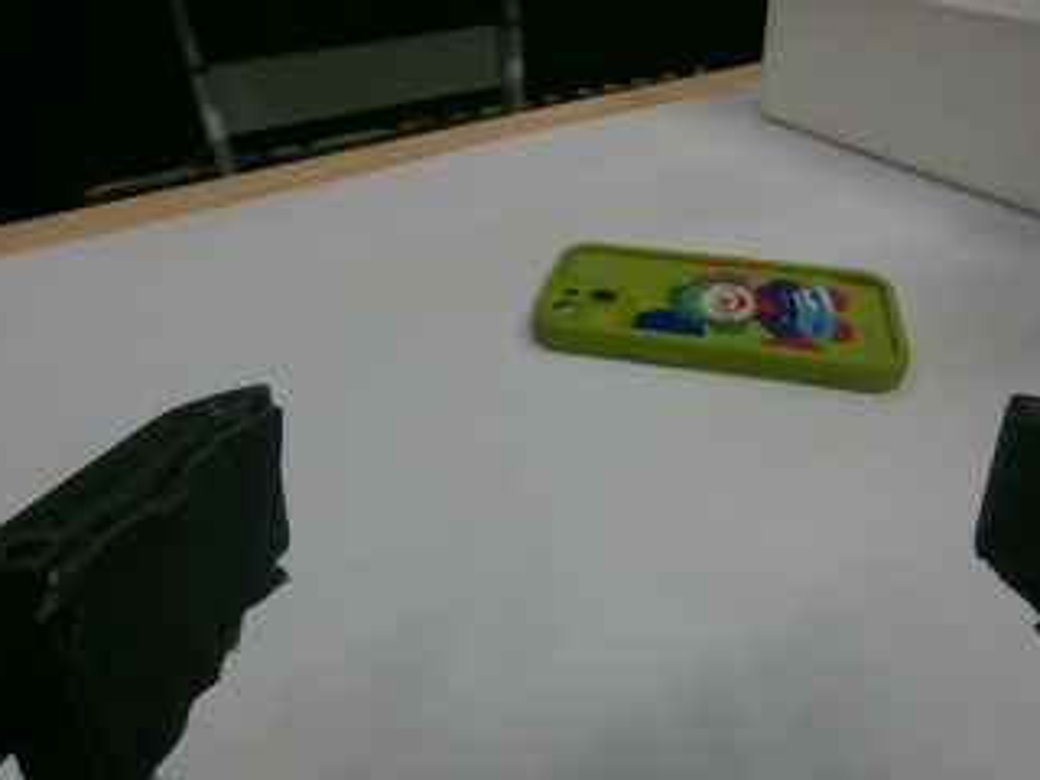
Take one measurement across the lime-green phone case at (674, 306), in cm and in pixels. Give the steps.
Physical span ~ 14.9 cm
Opposite edges: (543, 289), (904, 336)
Span in pixels = sqrt((904 - 543)**2 + (336 - 289)**2) = 364 px
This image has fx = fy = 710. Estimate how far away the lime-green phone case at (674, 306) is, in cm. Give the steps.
Distance = focal length * physical span / span in pixels = 710 * 14.9 / 364 = 29.1 cm
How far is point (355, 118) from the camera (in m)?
1.730
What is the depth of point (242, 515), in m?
0.074
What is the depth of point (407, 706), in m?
0.176
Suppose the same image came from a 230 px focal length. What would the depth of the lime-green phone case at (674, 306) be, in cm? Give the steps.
Distance = focal length * physical span / span in pixels = 230 * 14.9 / 364 = 9.4 cm
